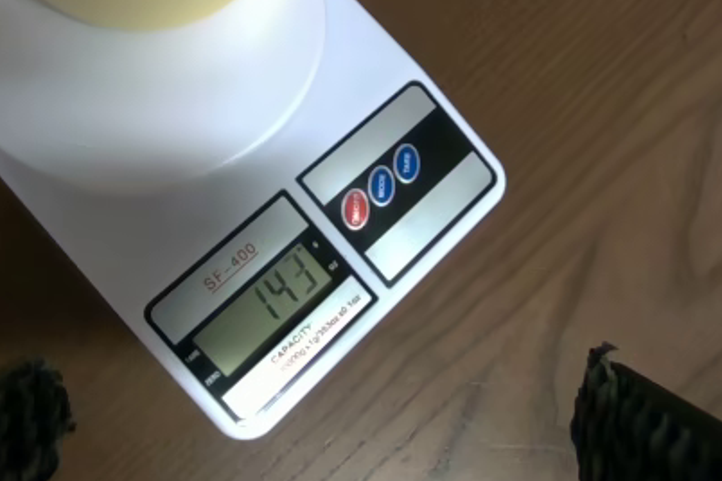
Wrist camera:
The actual length of the display is close to 5.2 cm.
The width across the display works out to 1.8 cm.
Of the pale yellow bowl and the display, the lower depth value goes to the pale yellow bowl.
